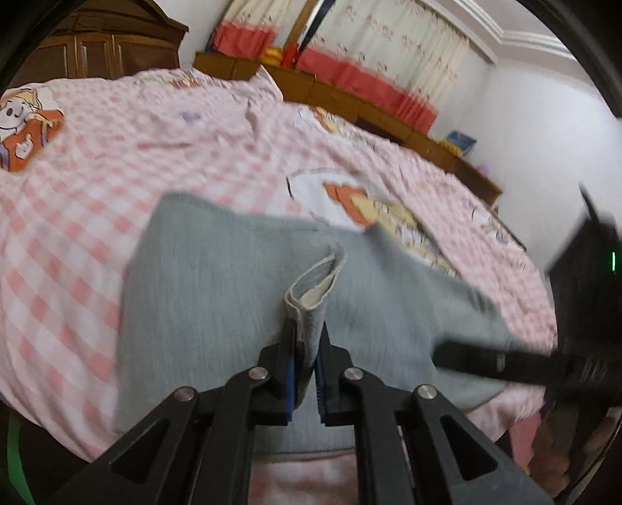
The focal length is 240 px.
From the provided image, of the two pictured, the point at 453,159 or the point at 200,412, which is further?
the point at 453,159

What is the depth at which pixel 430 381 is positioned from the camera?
18.3cm

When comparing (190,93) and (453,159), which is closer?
(190,93)

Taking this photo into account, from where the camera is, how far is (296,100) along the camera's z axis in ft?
5.94

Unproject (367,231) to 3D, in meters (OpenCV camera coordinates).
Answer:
(0.075, -0.038, 0.262)

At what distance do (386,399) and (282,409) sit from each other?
33mm

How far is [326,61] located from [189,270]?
265.5 cm

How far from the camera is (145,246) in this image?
0.499 ft

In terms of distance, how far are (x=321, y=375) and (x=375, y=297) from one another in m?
0.14

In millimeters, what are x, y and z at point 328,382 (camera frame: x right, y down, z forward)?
(9, 41, 75)

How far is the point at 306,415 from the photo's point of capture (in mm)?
131

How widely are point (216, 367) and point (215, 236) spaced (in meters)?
0.10

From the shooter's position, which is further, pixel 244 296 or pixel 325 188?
pixel 325 188

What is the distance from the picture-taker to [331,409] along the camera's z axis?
2.57 inches

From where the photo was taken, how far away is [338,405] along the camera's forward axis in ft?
0.22

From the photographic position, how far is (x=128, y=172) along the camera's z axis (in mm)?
212

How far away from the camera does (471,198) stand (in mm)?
764

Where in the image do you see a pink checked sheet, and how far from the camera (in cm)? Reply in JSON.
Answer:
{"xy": [116, 155], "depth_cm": 22.6}

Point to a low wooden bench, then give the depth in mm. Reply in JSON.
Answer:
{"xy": [350, 105], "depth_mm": 1864}
